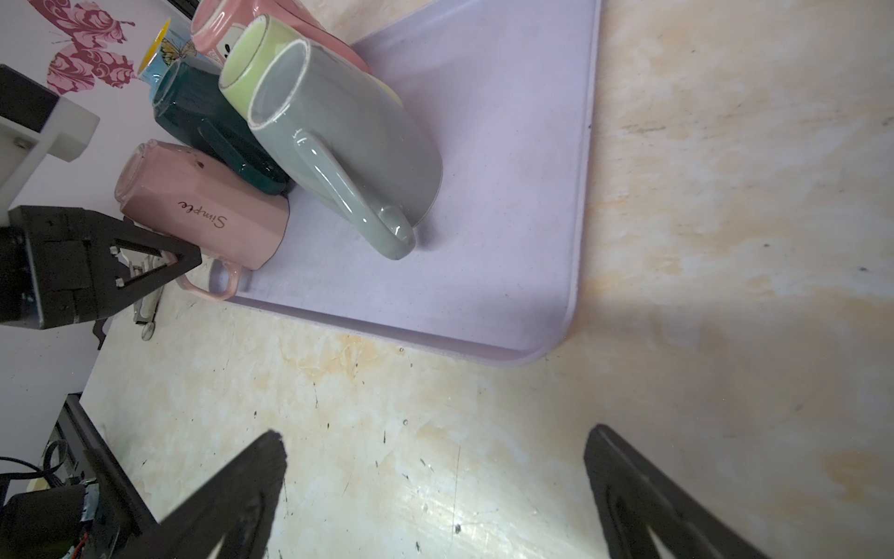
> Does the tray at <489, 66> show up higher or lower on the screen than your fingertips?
higher
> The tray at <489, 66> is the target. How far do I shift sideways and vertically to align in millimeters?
right: 37, then up: 109
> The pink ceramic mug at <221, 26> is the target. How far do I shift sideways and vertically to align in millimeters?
left: 162, then up: 135
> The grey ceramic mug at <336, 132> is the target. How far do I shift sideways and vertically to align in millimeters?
left: 53, then up: 74
